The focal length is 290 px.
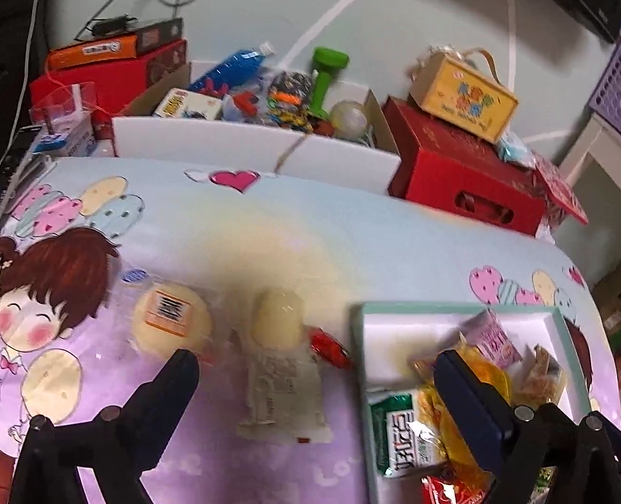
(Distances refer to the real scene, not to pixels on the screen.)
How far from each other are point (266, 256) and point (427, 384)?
17.6 cm

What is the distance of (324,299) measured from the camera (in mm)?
249

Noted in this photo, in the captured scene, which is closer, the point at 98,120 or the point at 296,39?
the point at 98,120

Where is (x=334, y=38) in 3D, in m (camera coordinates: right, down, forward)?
(0.047, -0.451, 0.488)

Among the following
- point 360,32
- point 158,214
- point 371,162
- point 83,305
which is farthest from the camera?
point 360,32

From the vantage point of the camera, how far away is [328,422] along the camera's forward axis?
183 millimetres

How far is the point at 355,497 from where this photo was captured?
147 mm

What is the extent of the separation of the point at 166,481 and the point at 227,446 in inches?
2.08

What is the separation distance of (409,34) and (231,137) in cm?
45.5

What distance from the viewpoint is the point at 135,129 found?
1.062 ft

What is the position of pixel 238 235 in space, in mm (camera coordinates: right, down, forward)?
(-69, -16, 271)

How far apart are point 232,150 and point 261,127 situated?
4.9cm

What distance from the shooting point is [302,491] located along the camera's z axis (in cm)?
14.5

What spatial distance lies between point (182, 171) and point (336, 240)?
7.81 inches

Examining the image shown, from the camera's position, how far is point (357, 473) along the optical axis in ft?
0.523

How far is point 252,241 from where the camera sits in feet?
0.888

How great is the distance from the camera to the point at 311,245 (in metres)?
0.284

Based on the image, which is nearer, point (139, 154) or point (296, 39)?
point (139, 154)

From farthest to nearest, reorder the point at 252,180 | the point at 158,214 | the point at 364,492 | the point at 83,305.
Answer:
1. the point at 252,180
2. the point at 158,214
3. the point at 83,305
4. the point at 364,492

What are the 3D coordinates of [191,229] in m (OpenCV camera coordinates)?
(-0.115, -0.023, 0.263)

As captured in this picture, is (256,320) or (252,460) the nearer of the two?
(252,460)

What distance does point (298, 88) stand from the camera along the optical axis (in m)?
0.512

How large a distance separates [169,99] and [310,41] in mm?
316
